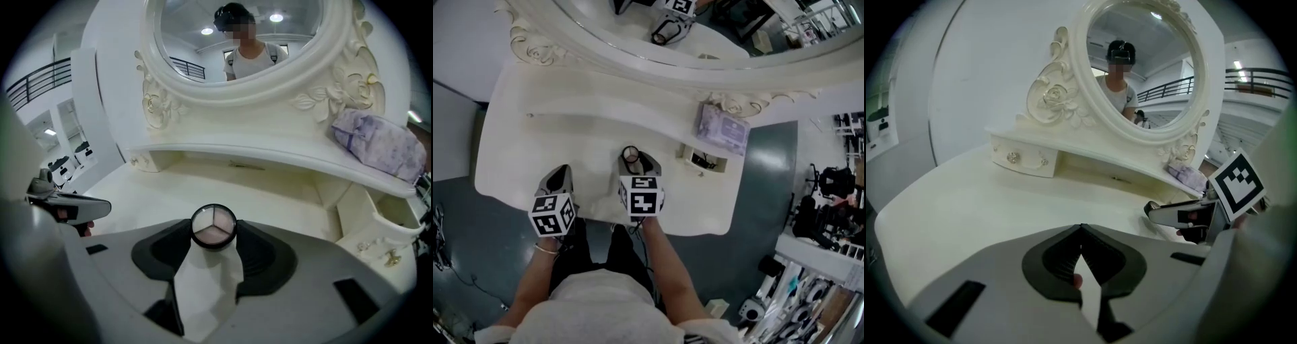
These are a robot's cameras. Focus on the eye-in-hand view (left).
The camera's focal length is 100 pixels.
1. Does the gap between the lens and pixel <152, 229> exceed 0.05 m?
yep
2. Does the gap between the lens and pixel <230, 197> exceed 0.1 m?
yep
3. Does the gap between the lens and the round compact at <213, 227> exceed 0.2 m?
nope
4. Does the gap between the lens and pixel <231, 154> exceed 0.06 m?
yep
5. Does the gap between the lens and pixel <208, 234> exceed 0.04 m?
yep
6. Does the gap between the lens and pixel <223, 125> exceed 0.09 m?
yep
